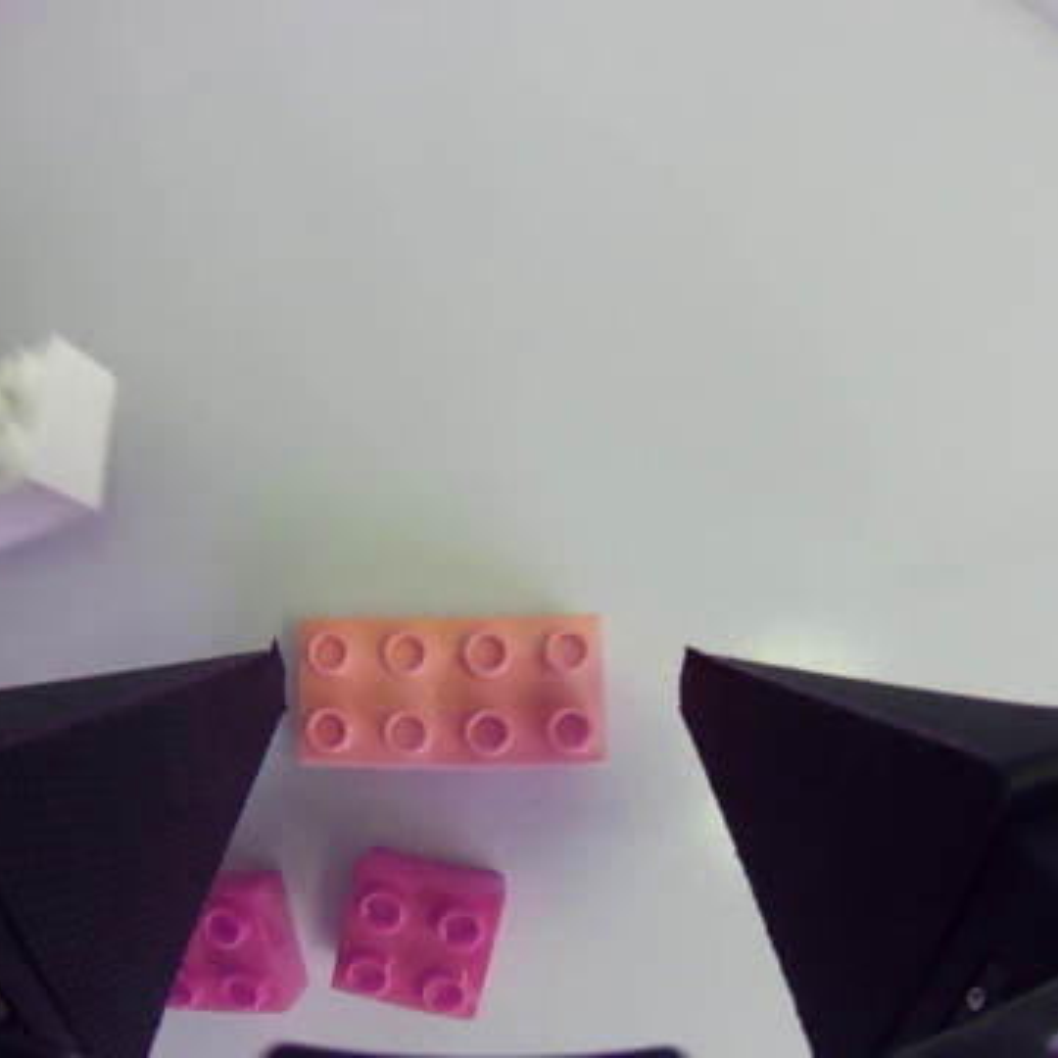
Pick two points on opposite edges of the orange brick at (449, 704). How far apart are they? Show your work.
Actual span: about 3.1 cm
Edges: (448, 619), (450, 769)
Apparent span = sqrt((450 - 448)^2 + (769 - 619)^2) = 150 px
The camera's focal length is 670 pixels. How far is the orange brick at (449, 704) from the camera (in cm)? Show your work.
Distance = focal length * actual span / apparent span = 670 * 3.1 / 150 = 13.8 cm
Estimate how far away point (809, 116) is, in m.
0.209
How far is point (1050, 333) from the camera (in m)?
0.179
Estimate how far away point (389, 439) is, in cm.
16.7
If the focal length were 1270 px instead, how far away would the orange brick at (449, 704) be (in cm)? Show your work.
Distance = focal length * actual span / apparent span = 1270 * 3.1 / 150 = 26.2 cm
